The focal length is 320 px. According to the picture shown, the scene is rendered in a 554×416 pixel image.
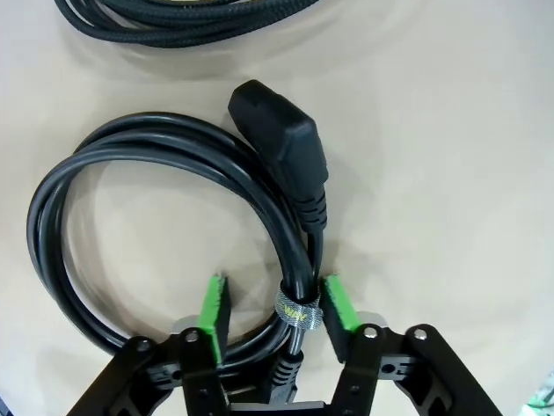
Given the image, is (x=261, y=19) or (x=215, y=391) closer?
(x=215, y=391)

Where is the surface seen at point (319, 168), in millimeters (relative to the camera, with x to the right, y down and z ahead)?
(13, -12, 98)

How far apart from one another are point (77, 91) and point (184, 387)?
5.15 inches

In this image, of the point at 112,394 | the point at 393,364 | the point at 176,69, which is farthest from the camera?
the point at 176,69

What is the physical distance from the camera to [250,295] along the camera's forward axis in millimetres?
153

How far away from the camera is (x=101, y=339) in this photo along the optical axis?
15.0 centimetres

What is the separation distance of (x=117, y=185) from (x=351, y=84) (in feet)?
0.367

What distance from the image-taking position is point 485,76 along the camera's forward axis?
0.113m

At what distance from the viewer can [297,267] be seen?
0.124 meters

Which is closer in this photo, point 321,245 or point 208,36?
point 208,36

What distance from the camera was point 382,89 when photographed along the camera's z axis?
0.390ft

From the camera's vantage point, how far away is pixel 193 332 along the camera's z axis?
10.4cm

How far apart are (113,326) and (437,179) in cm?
19.2

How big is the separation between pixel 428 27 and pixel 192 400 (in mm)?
159

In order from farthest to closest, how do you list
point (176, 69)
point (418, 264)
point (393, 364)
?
point (418, 264) > point (176, 69) > point (393, 364)

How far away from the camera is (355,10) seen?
0.108 meters

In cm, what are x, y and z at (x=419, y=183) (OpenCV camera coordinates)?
(6.3, -1.1, 13.1)

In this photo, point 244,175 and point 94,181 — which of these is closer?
point 244,175

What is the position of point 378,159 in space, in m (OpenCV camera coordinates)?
(0.043, -0.020, 0.129)

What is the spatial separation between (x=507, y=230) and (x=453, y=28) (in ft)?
0.346

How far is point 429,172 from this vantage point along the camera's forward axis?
130mm

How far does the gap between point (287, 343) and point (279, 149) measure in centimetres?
9.5

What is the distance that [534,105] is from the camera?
0.115 m
